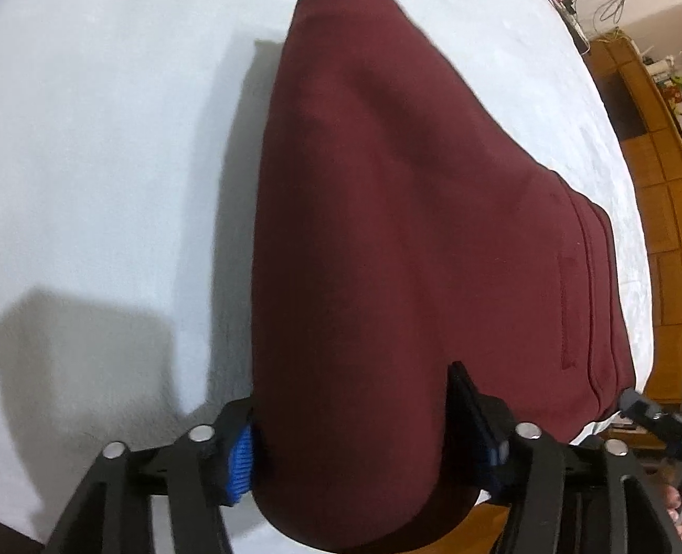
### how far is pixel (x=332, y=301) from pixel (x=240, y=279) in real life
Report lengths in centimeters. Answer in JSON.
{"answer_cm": 6.1}

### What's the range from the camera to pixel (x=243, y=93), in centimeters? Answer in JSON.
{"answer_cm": 13.8}

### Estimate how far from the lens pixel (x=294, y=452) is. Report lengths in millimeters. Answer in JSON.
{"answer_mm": 75}

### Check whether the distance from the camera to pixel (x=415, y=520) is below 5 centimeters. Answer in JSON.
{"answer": false}

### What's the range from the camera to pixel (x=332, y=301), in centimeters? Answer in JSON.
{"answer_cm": 8.1}

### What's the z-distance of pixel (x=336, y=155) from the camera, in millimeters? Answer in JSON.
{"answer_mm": 90}

